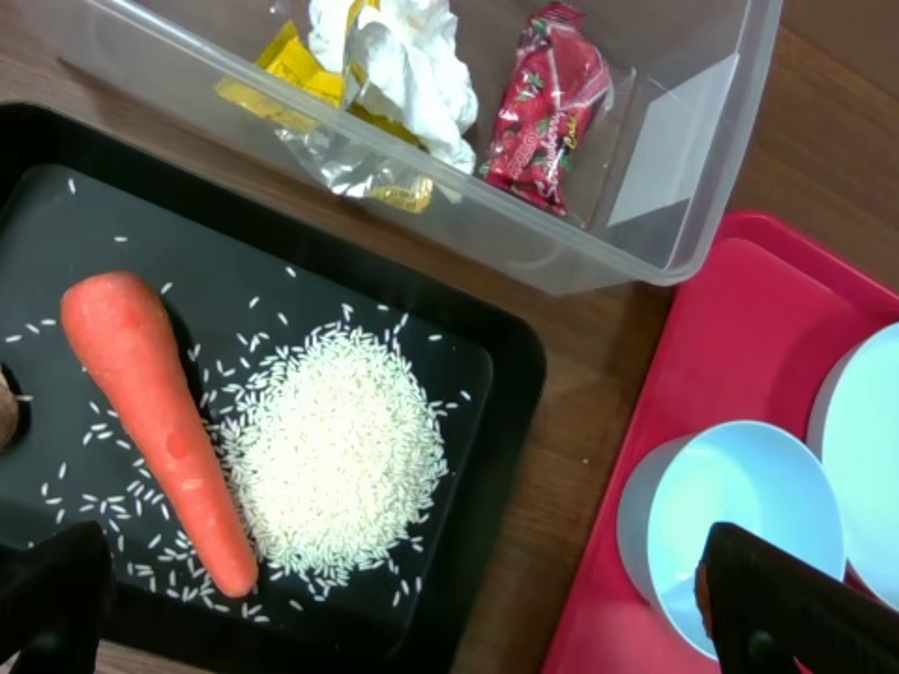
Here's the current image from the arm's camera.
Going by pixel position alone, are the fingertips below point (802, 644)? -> No
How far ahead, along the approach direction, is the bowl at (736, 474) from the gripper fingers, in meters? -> Roughly 0.206 meters
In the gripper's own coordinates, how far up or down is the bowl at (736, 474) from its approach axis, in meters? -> Down 0.149 meters
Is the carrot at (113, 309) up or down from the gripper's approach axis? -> Down
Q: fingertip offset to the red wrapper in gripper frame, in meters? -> Right 0.077 meters; up 0.051 meters; forward 0.275 meters
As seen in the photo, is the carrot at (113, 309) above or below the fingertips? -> Above
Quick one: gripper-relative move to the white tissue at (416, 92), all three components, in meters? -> Right 0.003 meters; up 0.051 meters; forward 0.238 meters
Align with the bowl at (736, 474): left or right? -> Right
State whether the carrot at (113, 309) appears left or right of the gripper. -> Left
